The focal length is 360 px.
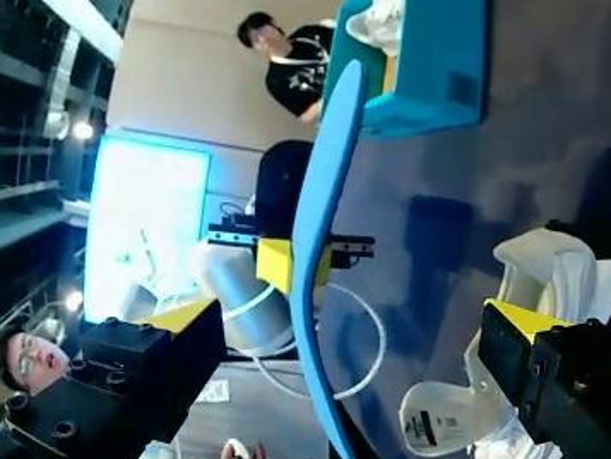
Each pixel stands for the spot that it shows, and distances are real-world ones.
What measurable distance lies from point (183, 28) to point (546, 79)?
2000 mm

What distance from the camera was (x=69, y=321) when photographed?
5145mm

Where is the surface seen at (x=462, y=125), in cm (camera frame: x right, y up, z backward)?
(23.1, 14.9, -47.8)

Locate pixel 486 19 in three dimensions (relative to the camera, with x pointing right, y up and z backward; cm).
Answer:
(26.3, 30.4, -41.5)

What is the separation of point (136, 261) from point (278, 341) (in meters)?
1.586

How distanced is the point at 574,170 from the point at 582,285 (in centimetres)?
13.5

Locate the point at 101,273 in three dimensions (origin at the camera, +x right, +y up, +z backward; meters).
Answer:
(-1.115, -0.273, -1.744)

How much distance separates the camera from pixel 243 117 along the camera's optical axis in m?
1.960

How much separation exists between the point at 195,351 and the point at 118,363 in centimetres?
3.3

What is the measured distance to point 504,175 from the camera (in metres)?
0.392

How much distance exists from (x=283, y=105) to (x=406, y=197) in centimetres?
134.7

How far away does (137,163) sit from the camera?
1.766 meters

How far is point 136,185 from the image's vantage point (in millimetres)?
1774

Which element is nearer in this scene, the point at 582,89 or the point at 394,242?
the point at 582,89

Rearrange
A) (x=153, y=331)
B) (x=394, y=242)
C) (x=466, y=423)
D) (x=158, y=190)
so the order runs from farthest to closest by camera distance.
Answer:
(x=158, y=190), (x=394, y=242), (x=466, y=423), (x=153, y=331)

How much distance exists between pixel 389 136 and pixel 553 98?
39.0 centimetres

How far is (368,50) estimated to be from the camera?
2.426 ft

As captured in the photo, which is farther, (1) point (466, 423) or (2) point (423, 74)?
(2) point (423, 74)

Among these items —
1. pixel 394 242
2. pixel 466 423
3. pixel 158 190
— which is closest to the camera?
pixel 466 423

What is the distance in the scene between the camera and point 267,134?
2013 millimetres

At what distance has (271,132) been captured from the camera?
201.4 centimetres

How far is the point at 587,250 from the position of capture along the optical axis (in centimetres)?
22.5

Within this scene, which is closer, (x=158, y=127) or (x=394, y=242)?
(x=394, y=242)
